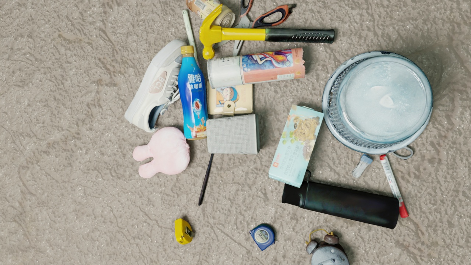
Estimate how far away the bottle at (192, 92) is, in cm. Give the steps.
Edges: (186, 45), (198, 139)
Physical size across the line of sight ≈ 22.5 cm
Apparent size = sqrt((198 - 186)^2 + (139 - 45)^2) = 95 px
Focal length ≈ 340 px
Distance = focal length * physical size / apparent size = 340 * 22.5 / 95 = 80.5 cm
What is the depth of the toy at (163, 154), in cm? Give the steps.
Edges: (132, 152), (189, 152)
Physical size across the line of sight ≈ 14.4 cm
Apparent size = 189 - 132 = 57 px
Distance = focal length * physical size / apparent size = 340 * 14.4 / 57 = 85.9 cm
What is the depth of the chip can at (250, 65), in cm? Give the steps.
Edges: (207, 74), (304, 62)
Physical size across the line of sight ≈ 22.2 cm
Apparent size = sqrt((304 - 207)^2 + (74 - 62)^2) = 98 px
Distance = focal length * physical size / apparent size = 340 * 22.2 / 98 = 77.0 cm
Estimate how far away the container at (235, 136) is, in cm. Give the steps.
Edges: (206, 134), (259, 134)
Physical size across the line of sight ≈ 12.2 cm
Apparent size = 259 - 206 = 53 px
Distance = focal length * physical size / apparent size = 340 * 12.2 / 53 = 78.3 cm
